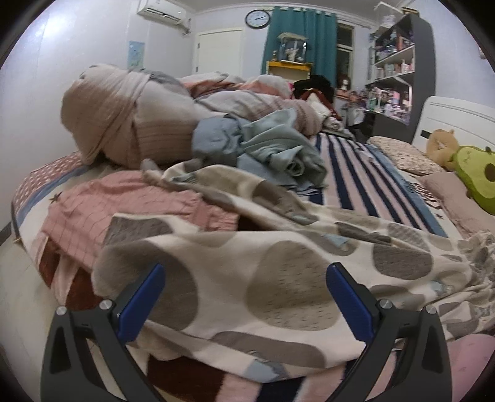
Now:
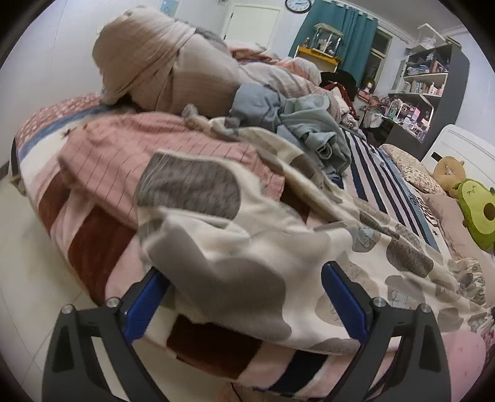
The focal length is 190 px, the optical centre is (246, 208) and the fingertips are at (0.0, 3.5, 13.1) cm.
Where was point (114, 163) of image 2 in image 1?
[84, 231]
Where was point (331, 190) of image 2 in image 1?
[305, 209]
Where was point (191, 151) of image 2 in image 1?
[142, 210]
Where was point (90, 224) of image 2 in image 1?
[77, 283]
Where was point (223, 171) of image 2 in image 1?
[164, 226]
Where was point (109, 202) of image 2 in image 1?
[85, 264]
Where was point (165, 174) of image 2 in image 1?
[119, 238]
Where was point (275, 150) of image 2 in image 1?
[235, 184]
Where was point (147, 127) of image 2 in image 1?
[111, 189]
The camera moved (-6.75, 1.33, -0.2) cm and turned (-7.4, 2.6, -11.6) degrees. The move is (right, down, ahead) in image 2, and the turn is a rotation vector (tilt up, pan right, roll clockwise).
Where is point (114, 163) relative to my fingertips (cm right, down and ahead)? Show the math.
In image 1: (84, 231)
Lens distortion: too large to triangulate
Depth by eye ≈ 16.6 cm
Right of the camera ≈ -14.2 cm
Down from the camera ≈ -4.9 cm
From the fingertips = (right, down, depth) − fingertips = (-14.2, -4.9, 16.6) − (0.0, 3.5, 13.1) = (-14.2, -8.4, 3.5) cm
Would closing now pinch that exact spot? no
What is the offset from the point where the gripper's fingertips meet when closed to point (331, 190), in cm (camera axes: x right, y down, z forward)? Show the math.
In image 1: (305, 209)
Lens distortion: too large to triangulate
Depth by eye ≈ 31.9 cm
Right of the camera ≈ 15.4 cm
Down from the camera ≈ -3.2 cm
From the fingertips = (right, down, depth) − fingertips = (15.4, -3.2, 31.9) − (0.0, 3.5, 13.1) = (15.4, -6.7, 18.8) cm
Would closing now pinch that exact spot? no
